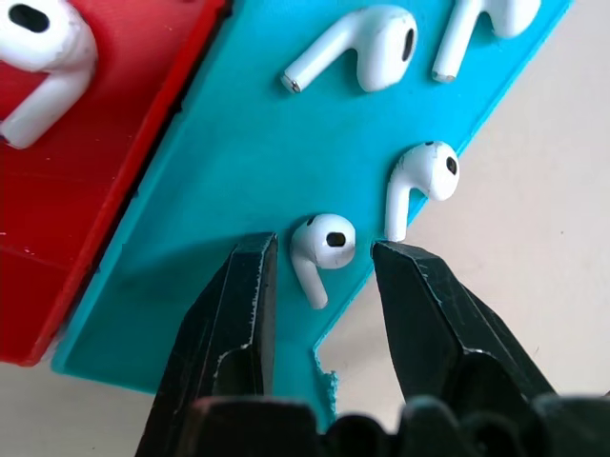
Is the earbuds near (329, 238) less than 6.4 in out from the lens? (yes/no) yes
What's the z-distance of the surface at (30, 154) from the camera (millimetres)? 82 mm
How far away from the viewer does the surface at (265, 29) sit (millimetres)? 78 mm
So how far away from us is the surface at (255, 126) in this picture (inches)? 3.4 in
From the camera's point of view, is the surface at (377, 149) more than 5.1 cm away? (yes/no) yes
